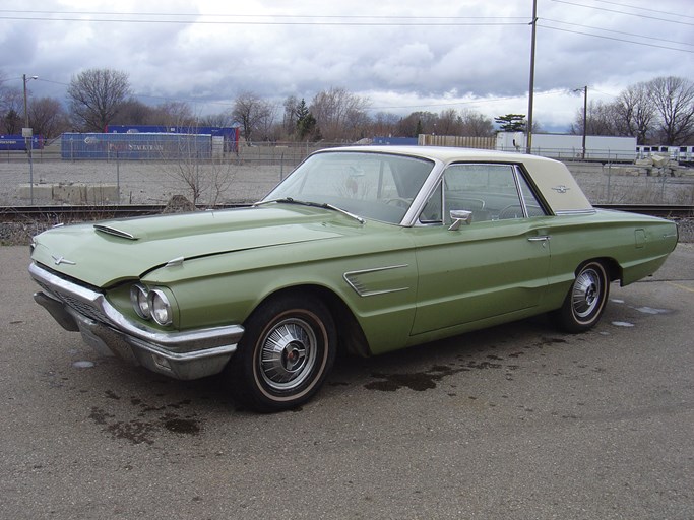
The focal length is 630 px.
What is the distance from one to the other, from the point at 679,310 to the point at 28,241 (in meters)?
8.72

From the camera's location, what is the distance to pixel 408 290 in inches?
157

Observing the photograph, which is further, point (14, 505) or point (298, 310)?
point (298, 310)

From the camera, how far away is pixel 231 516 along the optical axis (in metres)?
2.66

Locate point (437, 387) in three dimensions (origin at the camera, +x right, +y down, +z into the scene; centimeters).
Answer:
(60, 85, 420)

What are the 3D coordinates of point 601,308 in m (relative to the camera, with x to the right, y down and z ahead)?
(2.29, 0.43, 5.70)

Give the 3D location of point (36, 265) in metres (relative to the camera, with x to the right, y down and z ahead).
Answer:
(-2.01, 0.04, 4.09)

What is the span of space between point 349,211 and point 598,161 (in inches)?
2590

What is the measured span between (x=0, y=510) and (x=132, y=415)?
975mm

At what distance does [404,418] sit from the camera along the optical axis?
3678 mm

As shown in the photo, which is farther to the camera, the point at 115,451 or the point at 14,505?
the point at 115,451

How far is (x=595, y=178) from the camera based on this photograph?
119ft

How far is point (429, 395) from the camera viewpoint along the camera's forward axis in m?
4.05

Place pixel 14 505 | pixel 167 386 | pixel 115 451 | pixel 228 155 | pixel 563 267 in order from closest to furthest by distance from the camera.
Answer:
pixel 14 505 < pixel 115 451 < pixel 167 386 < pixel 563 267 < pixel 228 155

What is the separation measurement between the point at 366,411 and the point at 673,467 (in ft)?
5.41

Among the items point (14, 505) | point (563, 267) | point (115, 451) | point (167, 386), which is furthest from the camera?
point (563, 267)

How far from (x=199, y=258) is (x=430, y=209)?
1731 mm

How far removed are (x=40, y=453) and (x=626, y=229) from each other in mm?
4912

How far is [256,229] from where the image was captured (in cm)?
395

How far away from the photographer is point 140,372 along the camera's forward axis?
13.8 ft

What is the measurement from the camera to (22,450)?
3121 mm

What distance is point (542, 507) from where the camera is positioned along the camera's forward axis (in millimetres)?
2832

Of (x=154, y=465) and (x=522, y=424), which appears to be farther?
(x=522, y=424)
